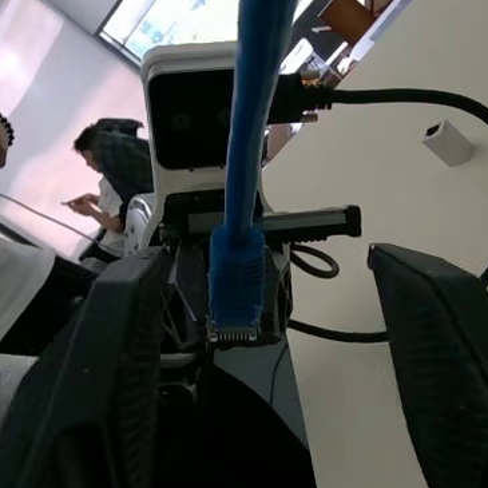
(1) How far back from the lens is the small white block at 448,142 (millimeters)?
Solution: 395 mm
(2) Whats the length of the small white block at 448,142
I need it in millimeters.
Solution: 37 mm
